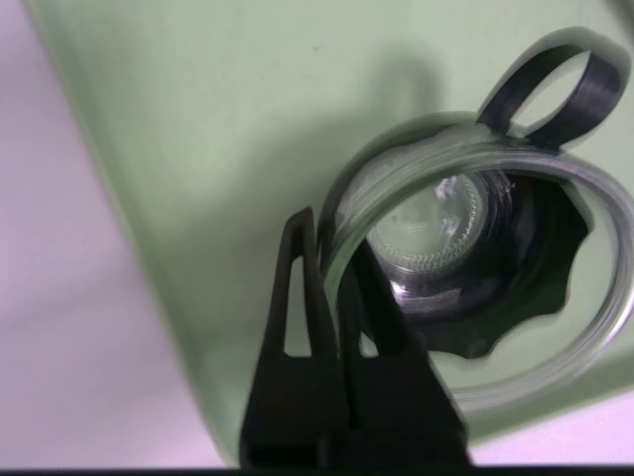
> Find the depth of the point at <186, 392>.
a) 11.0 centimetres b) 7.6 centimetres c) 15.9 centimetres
c
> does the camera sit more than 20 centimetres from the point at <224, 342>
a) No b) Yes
a
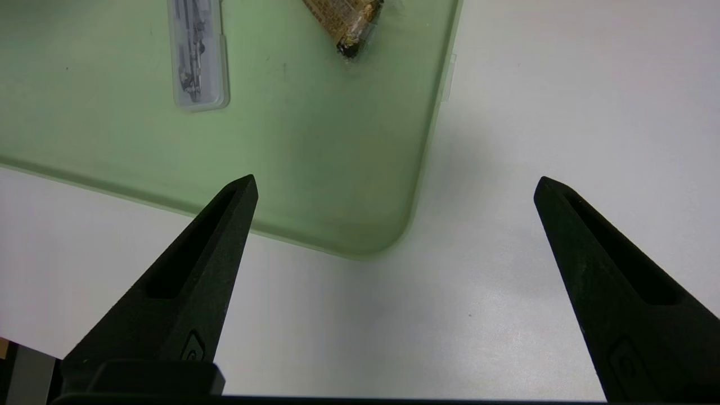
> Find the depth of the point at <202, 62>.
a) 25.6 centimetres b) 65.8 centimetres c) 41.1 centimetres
a
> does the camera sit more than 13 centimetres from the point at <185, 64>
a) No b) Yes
b
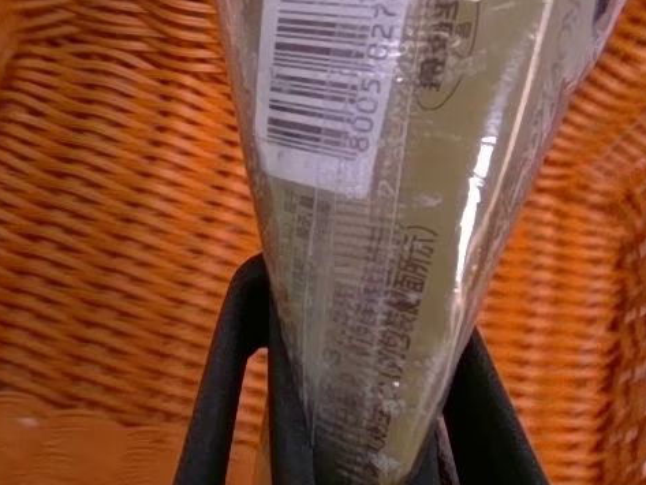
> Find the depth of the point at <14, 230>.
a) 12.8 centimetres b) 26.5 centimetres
b
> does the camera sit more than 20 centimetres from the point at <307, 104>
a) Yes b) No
b
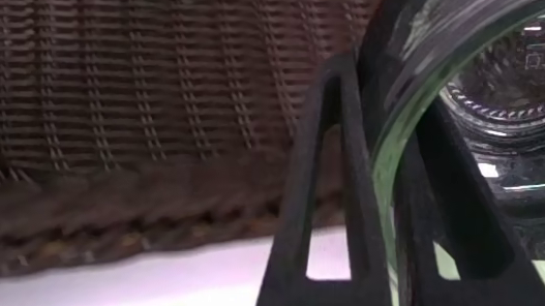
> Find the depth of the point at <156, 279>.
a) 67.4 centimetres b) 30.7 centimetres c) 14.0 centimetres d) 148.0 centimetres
b
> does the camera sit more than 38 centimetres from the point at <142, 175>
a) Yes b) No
b
